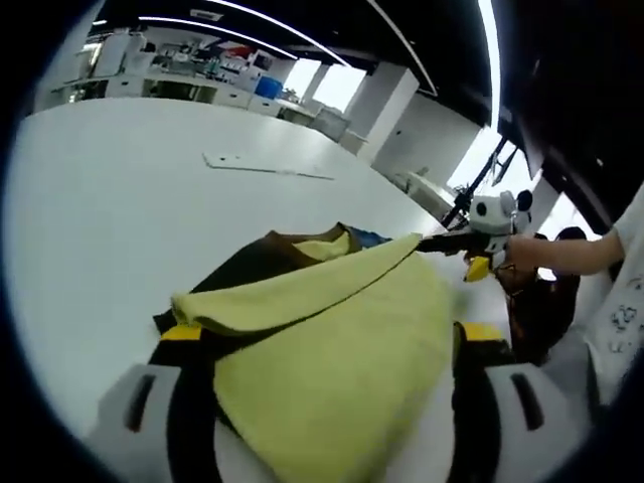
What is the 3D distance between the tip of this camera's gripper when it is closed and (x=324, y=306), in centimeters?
5.4

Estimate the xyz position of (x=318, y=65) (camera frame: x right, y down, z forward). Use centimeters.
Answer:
(-38.2, -524.6, 500.5)

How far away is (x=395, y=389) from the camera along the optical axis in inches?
5.35

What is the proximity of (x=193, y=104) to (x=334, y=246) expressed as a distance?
773mm

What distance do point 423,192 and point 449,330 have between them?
7.424 feet

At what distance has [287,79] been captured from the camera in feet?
18.209

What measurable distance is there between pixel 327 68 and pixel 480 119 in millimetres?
4480

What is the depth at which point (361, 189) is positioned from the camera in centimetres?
54.3

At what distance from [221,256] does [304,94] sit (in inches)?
267.69

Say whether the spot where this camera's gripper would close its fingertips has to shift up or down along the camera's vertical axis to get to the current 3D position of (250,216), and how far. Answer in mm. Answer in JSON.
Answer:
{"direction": "up", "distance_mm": 72}

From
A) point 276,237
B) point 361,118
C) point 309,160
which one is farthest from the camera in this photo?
point 361,118

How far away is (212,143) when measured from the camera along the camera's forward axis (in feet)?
1.135

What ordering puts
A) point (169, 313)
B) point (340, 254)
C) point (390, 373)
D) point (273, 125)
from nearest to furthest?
point (169, 313)
point (390, 373)
point (340, 254)
point (273, 125)

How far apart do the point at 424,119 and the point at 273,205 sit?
17.599ft

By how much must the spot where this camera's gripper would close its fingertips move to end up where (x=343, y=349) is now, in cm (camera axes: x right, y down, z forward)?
(1.3, 4.0, 2.7)

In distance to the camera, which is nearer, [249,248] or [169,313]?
[169,313]

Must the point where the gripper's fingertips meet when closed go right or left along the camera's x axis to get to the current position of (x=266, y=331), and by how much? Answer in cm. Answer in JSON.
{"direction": "left", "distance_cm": 4.3}

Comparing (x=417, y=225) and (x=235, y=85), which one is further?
(x=235, y=85)

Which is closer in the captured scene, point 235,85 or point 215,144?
point 215,144

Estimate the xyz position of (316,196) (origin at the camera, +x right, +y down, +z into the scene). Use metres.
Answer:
(-0.025, -0.068, 0.366)

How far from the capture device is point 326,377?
0.408 ft

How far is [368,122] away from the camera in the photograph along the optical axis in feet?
12.569

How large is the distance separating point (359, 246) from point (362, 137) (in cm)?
412.6

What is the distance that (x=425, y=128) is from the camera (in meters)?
4.253

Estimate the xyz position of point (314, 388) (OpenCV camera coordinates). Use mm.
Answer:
(-11, 102, 113)

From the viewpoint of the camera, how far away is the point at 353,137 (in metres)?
3.618

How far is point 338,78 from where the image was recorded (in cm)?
478.7
